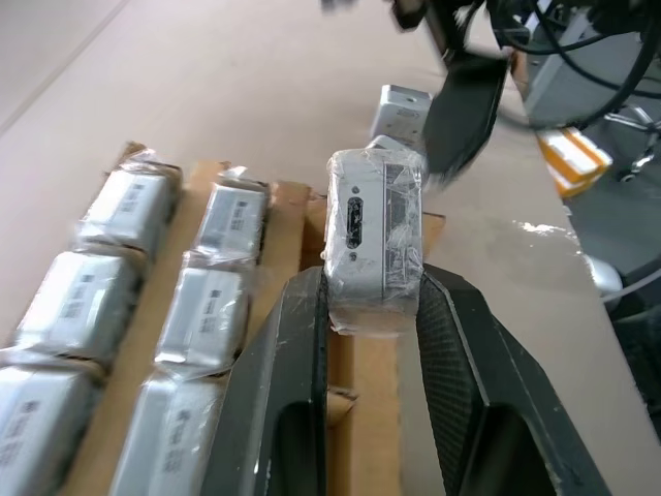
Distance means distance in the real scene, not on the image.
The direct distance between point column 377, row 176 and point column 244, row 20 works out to 36 centimeters.
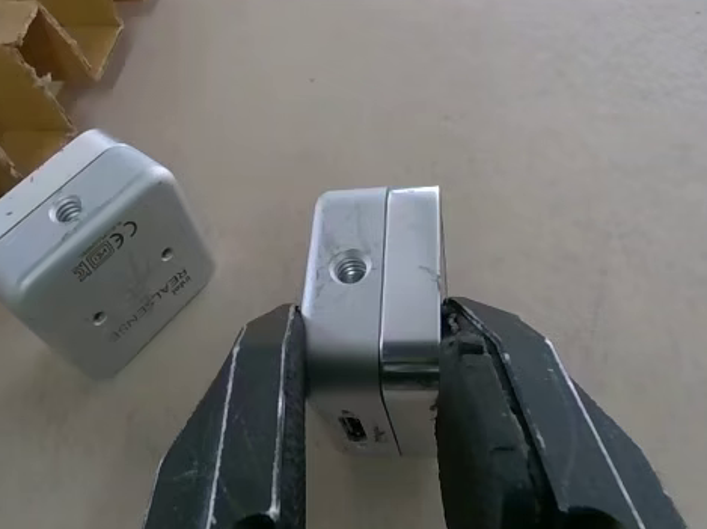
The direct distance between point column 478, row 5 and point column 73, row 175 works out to 14 centimeters.
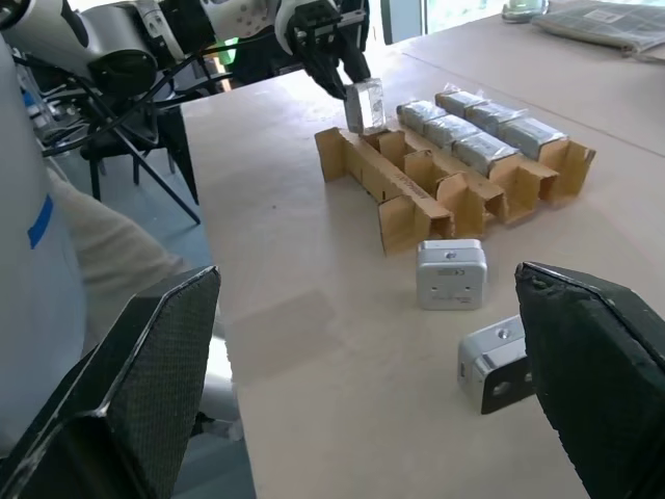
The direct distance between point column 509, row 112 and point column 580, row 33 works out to 33 centimeters.
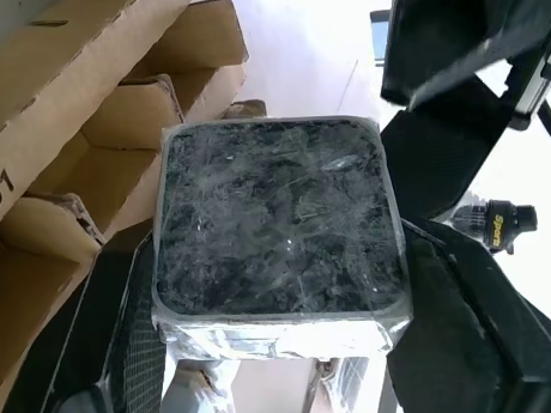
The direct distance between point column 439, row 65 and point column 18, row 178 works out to 9 centimeters.
